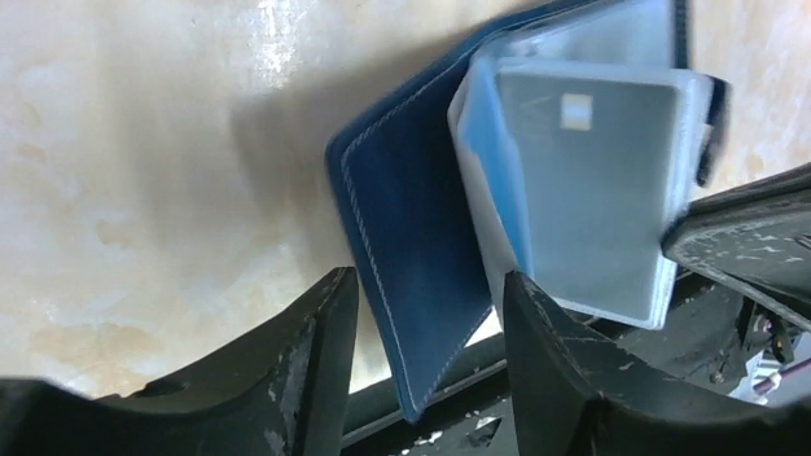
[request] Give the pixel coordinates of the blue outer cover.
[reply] (399,201)
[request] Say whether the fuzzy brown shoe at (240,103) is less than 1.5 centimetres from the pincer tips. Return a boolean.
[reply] no fuzzy brown shoe in view
